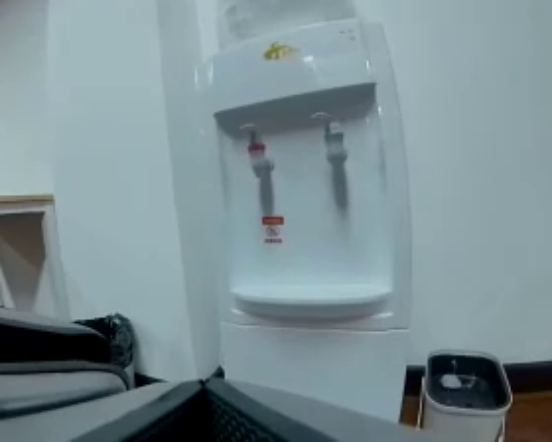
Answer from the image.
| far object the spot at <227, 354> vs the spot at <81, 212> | the spot at <81, 212> |
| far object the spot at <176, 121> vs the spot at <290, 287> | the spot at <176, 121> |
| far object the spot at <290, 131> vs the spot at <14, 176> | the spot at <14, 176> |
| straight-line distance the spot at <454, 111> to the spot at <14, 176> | 1.930 metres |
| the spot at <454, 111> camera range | 0.722 metres |
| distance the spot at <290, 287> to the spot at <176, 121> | 0.526 metres |
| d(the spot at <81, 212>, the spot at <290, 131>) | 0.701 metres |
